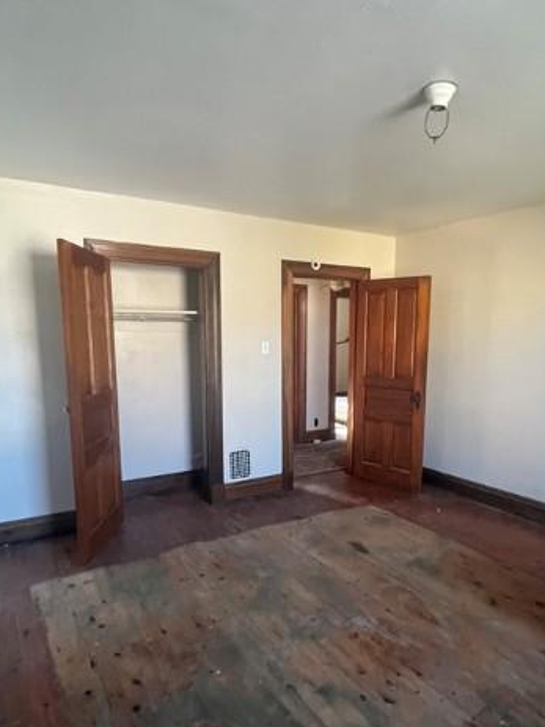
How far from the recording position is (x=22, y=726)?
5.78 feet

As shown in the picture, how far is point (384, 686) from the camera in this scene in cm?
185

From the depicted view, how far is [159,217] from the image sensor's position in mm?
3954

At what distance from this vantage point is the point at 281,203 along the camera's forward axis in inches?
152

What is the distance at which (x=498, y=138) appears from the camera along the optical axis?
2.50 metres

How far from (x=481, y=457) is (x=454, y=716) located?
9.03ft

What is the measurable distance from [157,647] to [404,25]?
2.70 meters

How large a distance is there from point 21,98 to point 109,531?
2.64 m

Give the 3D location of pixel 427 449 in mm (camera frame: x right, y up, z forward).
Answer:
(1605, -913, 4658)

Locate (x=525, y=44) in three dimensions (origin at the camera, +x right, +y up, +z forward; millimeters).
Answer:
(883, 1083, 1706)

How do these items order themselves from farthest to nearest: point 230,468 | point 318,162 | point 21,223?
point 230,468
point 21,223
point 318,162

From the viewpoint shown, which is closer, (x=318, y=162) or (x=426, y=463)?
(x=318, y=162)

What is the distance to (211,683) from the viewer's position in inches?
75.9

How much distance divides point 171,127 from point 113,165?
0.76 metres

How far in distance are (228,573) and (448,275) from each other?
3335 millimetres

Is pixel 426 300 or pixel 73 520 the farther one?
pixel 426 300

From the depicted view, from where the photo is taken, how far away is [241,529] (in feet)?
11.7

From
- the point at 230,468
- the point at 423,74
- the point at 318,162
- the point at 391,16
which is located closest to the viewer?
the point at 391,16

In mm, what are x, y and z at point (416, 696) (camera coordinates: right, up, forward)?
(608, -1403, 1795)

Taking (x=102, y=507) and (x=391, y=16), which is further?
(x=102, y=507)

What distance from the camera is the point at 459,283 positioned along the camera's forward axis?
439 centimetres

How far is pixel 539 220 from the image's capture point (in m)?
3.70

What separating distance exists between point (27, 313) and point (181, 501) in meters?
1.96
